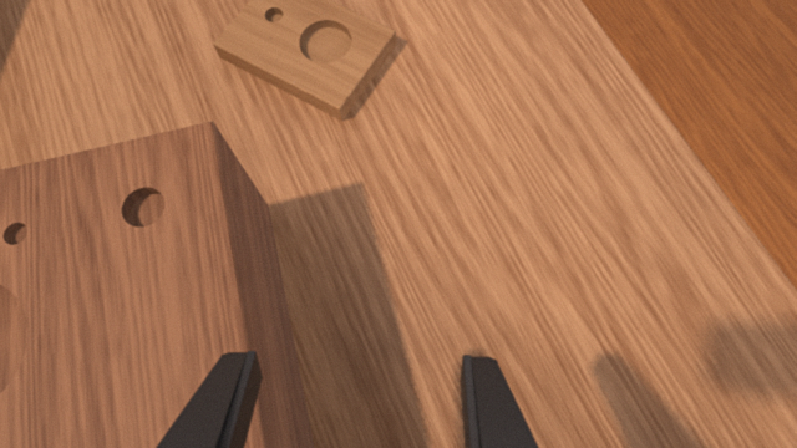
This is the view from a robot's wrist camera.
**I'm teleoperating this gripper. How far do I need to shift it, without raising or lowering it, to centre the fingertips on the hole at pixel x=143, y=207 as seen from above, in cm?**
8

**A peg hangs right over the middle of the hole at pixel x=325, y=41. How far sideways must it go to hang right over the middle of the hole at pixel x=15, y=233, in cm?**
14

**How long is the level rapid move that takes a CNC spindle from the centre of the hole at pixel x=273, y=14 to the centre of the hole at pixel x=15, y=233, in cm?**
14

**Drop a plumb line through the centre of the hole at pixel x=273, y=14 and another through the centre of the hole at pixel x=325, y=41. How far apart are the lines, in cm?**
3

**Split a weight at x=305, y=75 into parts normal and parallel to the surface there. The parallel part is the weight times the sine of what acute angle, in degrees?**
0

